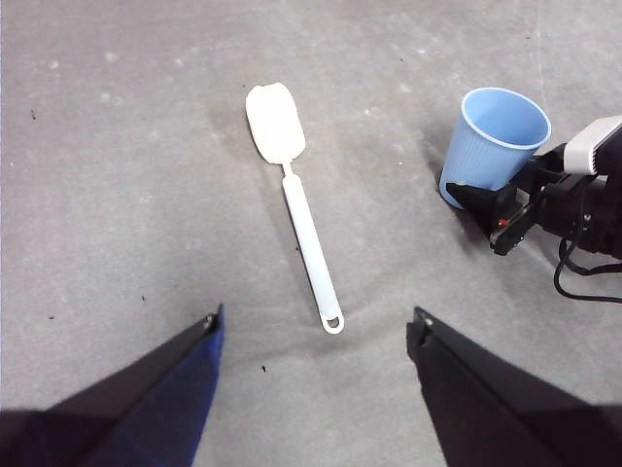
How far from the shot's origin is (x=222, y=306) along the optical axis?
392 mm

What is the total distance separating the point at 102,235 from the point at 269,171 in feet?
0.591

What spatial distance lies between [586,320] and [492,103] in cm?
22.9

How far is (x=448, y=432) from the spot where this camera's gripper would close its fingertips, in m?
0.046

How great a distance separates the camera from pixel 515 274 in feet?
1.472

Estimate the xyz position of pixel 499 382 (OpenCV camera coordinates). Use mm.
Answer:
(35, 29, 87)

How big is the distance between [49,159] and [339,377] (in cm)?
37.1

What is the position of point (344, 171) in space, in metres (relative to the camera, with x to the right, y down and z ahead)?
(0.030, -0.072, 0.503)

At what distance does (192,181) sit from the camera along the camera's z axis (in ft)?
1.539

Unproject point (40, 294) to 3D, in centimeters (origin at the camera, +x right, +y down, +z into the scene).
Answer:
(-24.0, 5.2, 38.2)

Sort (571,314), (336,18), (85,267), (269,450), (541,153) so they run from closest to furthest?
1. (269,450)
2. (85,267)
3. (571,314)
4. (541,153)
5. (336,18)

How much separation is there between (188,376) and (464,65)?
0.649 m

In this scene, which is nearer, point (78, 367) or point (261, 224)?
point (78, 367)

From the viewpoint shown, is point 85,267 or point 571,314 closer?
point 85,267

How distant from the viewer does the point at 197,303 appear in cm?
39.4

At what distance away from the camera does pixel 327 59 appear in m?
0.612

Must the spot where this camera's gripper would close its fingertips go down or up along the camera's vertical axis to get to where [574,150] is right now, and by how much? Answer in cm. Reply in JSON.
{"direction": "up", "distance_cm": 9.2}

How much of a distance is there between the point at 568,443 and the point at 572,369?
0.398 m

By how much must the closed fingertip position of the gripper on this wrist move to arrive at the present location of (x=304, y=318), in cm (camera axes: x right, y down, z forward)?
(-1.2, 4.9, 26.4)

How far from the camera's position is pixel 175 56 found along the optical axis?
1.895 feet

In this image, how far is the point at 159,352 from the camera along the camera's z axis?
101 millimetres

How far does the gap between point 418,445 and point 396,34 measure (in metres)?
0.562

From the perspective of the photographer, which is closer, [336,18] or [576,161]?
[576,161]

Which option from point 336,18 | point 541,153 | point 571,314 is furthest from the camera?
point 336,18

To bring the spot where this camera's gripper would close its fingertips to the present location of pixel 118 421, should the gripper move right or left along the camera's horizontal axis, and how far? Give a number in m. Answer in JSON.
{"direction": "left", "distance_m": 0.034}

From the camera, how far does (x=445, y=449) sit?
10.8 centimetres

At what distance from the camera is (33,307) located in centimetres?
37.5
